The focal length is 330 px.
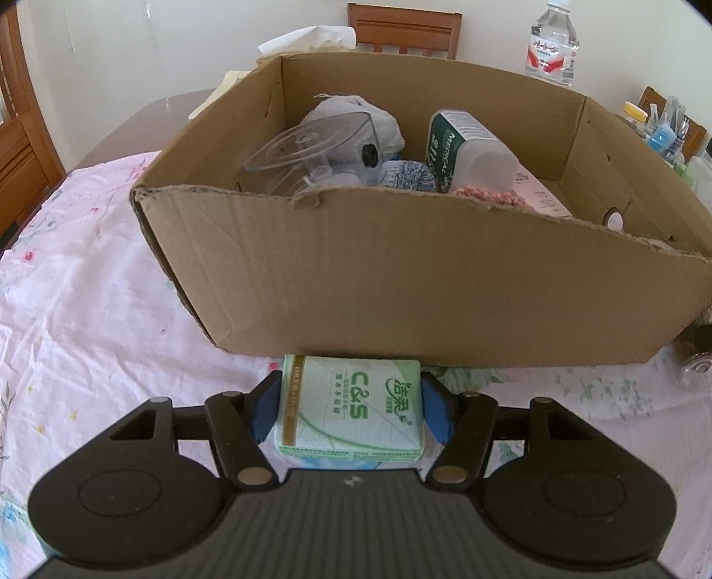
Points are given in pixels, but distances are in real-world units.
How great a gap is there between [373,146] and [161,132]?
1.233 ft

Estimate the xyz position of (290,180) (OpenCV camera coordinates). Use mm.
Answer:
(-35, -69, 181)

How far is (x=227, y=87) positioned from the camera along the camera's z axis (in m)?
0.410

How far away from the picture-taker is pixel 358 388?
137 millimetres

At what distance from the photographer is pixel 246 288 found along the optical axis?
4.69 inches

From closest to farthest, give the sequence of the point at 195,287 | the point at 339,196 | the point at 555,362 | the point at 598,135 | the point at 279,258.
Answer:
the point at 339,196 < the point at 279,258 < the point at 195,287 < the point at 555,362 < the point at 598,135

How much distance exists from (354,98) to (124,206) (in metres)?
0.234

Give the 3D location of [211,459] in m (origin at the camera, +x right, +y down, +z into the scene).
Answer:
(-0.066, 0.075, 0.133)

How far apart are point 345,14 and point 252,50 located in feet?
1.205

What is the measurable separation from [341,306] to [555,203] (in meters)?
0.205

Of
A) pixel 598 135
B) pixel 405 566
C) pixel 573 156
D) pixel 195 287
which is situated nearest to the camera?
pixel 405 566

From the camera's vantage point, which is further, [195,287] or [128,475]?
[195,287]

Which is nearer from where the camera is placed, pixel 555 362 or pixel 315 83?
pixel 555 362

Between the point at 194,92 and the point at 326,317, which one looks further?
the point at 194,92

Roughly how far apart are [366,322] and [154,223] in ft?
0.290

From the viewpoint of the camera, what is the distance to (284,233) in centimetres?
9.4

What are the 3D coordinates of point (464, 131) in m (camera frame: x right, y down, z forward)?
(0.082, -0.122, 0.209)

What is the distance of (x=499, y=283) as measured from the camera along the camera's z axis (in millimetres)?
103

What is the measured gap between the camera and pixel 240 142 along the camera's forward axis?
0.170 metres

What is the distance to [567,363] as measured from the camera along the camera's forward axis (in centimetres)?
16.0

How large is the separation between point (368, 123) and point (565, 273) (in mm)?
140

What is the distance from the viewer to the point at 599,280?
96 millimetres

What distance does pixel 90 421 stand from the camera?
13.8 centimetres
